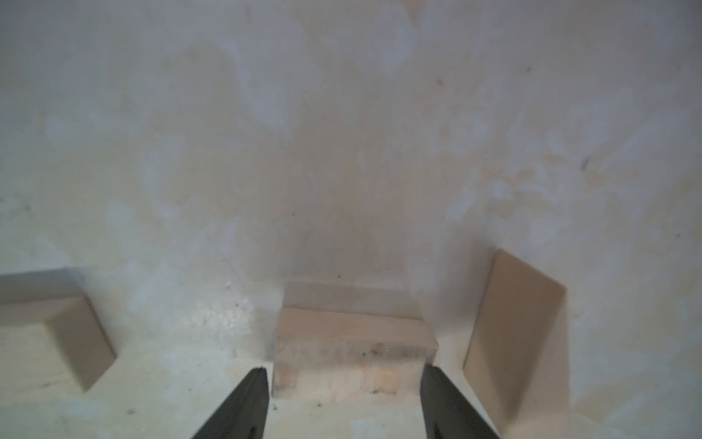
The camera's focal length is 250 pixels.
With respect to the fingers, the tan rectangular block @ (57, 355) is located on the left.
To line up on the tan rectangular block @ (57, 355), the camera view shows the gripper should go up.
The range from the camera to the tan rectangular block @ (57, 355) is 0.077 m.
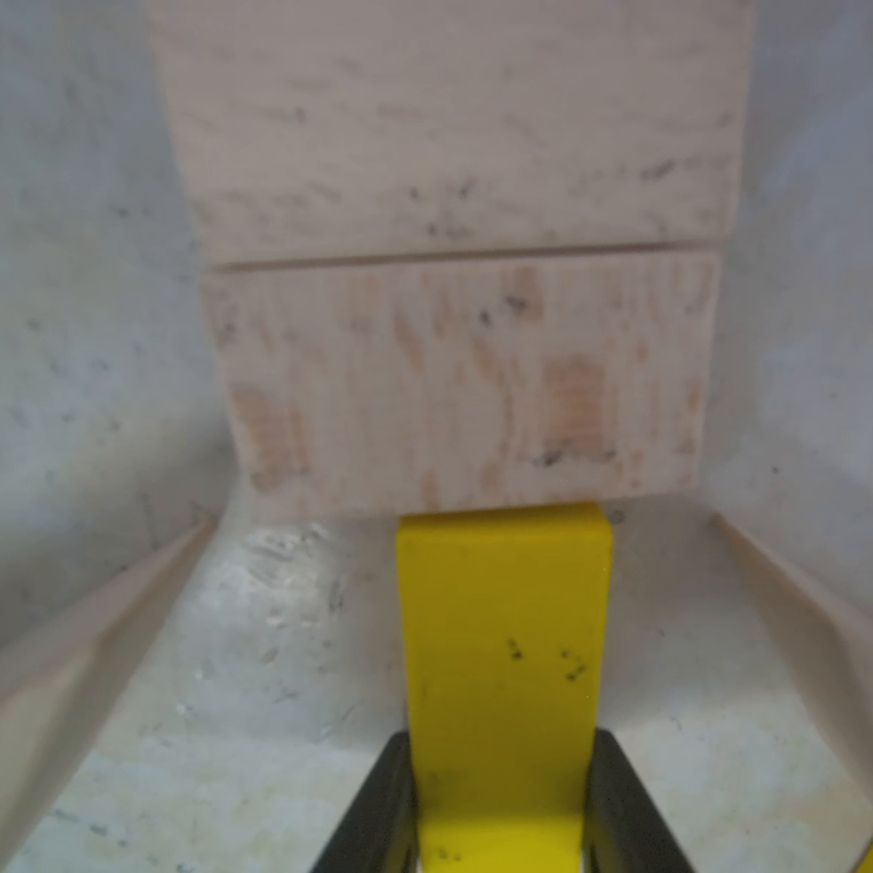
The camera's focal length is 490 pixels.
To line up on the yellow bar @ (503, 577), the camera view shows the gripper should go up.
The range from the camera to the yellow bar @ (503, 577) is 0.067 m.
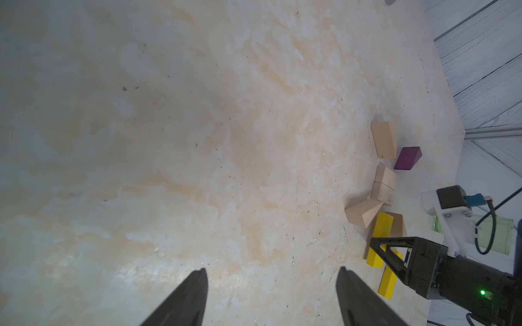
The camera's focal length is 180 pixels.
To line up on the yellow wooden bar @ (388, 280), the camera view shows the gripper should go down.
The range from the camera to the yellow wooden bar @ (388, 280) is 0.365 m.
